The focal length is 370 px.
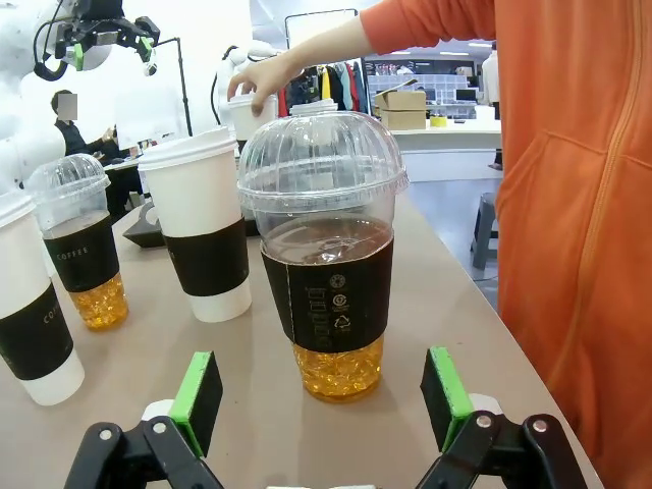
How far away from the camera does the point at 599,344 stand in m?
0.221

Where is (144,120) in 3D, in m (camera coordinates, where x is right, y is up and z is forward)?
(-1.179, 0.855, 2.081)

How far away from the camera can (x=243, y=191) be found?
0.582 ft

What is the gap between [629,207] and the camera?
0.189 metres

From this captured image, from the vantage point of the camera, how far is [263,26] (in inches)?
154.74

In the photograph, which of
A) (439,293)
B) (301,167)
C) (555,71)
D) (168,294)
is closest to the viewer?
(301,167)

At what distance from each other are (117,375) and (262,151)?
23.4 cm

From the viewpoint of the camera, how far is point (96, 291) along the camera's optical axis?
0.314m

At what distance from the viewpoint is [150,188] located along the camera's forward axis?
282 mm

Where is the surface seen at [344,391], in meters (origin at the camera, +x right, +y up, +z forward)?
(0.012, -0.090, 0.229)

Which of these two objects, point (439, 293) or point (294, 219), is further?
point (439, 293)

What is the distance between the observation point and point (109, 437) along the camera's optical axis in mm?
79

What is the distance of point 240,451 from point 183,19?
3.430 metres

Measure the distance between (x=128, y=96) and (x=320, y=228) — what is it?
8.082ft

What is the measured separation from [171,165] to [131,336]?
17.8 centimetres

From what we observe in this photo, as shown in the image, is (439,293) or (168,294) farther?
(168,294)

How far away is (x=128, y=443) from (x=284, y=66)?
2.016 ft

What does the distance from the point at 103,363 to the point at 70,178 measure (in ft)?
0.553

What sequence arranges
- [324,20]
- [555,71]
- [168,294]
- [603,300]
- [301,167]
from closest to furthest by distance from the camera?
1. [301,167]
2. [603,300]
3. [555,71]
4. [168,294]
5. [324,20]

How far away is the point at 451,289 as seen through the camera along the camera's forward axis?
349mm

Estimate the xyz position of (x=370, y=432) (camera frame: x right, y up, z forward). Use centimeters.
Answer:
(2.7, -11.0, 20.7)

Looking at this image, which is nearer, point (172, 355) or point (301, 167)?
point (301, 167)

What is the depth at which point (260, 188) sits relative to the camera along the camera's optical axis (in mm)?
174
